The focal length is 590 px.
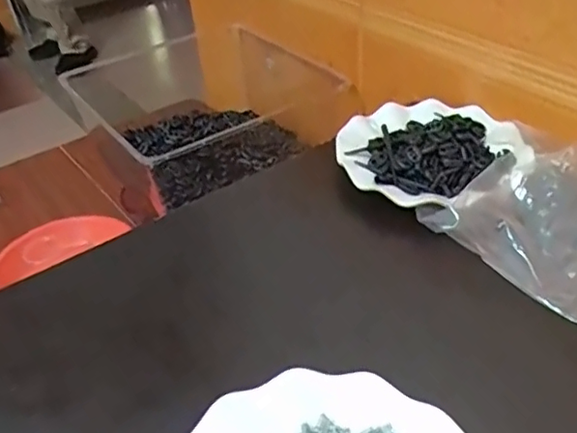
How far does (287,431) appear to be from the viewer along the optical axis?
1.173ft

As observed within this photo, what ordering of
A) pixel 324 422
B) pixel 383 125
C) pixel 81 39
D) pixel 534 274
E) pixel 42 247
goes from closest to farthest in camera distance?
pixel 324 422 < pixel 534 274 < pixel 383 125 < pixel 42 247 < pixel 81 39

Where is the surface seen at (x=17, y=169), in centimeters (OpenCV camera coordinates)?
(-45.1, -7.8, 100.0)

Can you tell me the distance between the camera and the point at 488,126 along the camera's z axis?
605 mm

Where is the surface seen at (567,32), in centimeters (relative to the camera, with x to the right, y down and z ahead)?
(25.2, -16.6, 52.0)

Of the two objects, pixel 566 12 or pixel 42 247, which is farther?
pixel 42 247

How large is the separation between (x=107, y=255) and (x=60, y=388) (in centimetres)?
11.8

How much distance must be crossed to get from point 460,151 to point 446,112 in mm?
77

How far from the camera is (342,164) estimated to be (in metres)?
0.560

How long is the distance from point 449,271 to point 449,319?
41 mm

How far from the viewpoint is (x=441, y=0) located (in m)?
0.602

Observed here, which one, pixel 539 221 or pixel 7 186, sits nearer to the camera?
pixel 539 221

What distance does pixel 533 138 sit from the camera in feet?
1.872

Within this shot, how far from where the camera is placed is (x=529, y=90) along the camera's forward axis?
62.1 cm

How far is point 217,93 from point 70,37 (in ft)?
4.459

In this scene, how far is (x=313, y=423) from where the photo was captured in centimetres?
36.0

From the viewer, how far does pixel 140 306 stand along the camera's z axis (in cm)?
51.6

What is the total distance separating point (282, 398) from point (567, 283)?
23.2 cm

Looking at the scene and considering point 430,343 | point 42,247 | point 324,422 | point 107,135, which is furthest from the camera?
point 107,135

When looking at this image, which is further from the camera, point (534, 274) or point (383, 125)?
point (383, 125)

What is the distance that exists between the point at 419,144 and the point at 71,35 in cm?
217.1

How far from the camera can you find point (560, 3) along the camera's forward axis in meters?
0.501

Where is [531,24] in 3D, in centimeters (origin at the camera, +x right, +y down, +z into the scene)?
(22.8, -18.0, 54.2)
